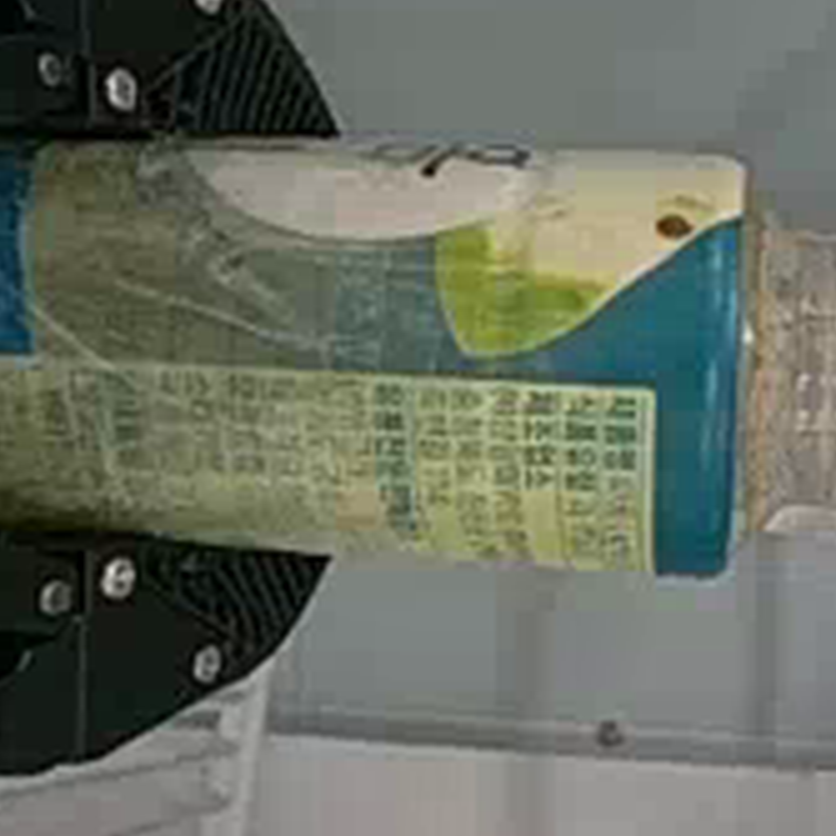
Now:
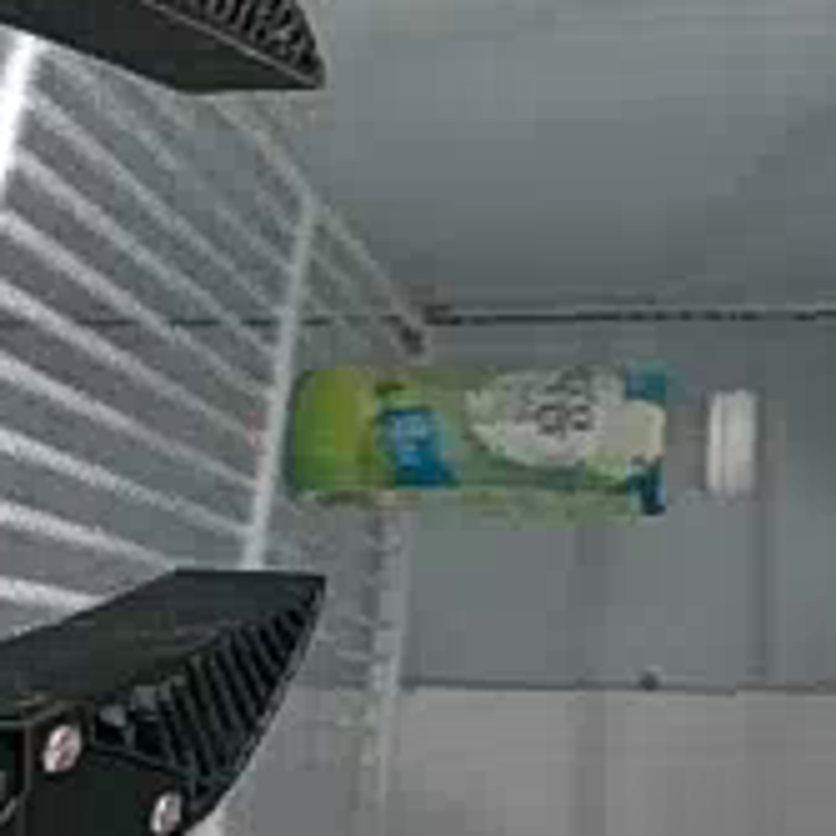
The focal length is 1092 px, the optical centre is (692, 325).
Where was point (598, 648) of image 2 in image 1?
[543, 685]
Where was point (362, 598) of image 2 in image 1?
hidden
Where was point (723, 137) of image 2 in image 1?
out of view
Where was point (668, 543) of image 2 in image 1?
hidden
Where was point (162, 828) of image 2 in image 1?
on the gripper
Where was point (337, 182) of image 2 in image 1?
out of view
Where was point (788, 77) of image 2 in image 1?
out of view
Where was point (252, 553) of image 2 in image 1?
out of view
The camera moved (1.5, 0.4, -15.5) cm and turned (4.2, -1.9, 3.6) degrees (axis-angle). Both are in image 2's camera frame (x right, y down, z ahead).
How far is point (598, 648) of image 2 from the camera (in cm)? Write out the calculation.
Same point in image 1: (543, 685)
Lens distortion: small
Corrected for the turn = (543, 685) rotated by (-4.2, 1.9, -3.6) degrees = (602, 782)
Parallax in y = 782 − 648 = 134 px
Pixels from centre = 782 − 325 = 457 px
Depth = (focal length × move down − pixels from centre × move ahead) ÷ parallax = (1092 × 0.4 − 457 × (-15.5)) ÷ 134 = (436.8 − (-7083.5)) ÷ 134 = 7520.3 ÷ 134 = 56.1 cm
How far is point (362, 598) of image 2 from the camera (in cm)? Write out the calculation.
Same point in image 1: hidden, so can't triangulate
Depth by eye ≈ 55.2 cm
